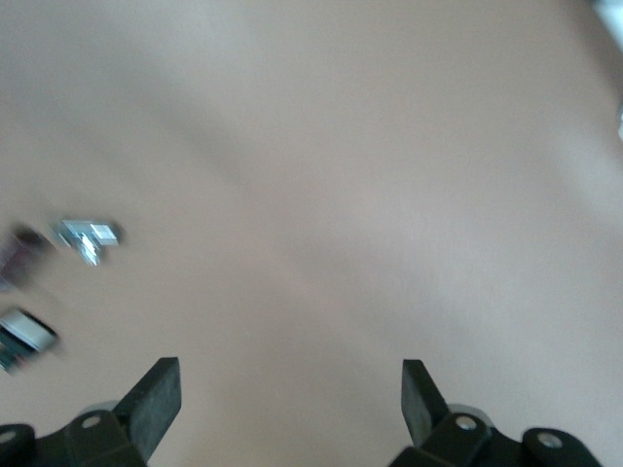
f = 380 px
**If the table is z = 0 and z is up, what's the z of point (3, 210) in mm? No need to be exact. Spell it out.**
zero millimetres

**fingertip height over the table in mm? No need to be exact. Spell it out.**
two hundred thirty-eight millimetres

